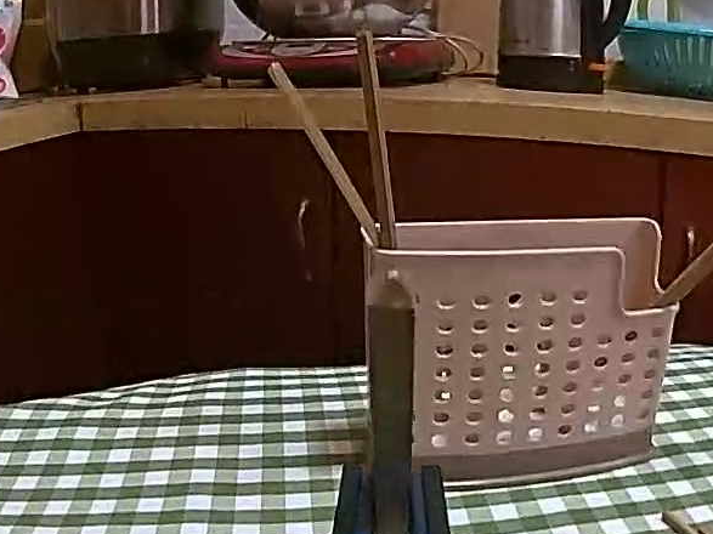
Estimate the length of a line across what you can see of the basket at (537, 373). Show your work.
Real size ≈ 15.5 cm
Edge pixels: (519, 221), (524, 480)
Size in the image = √((524 − 519)² + (480 − 221)²) = 259 px
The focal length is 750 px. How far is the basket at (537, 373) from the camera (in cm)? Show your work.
Depth = focal length × real size ÷ size in the image = 750 × 15.5 ÷ 259 = 44.9 cm
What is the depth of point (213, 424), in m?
0.49
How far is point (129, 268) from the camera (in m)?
0.95
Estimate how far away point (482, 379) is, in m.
0.41
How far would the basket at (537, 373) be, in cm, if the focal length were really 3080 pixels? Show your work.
Depth = focal length × real size ÷ size in the image = 3080 × 15.5 ÷ 259 = 184.3 cm
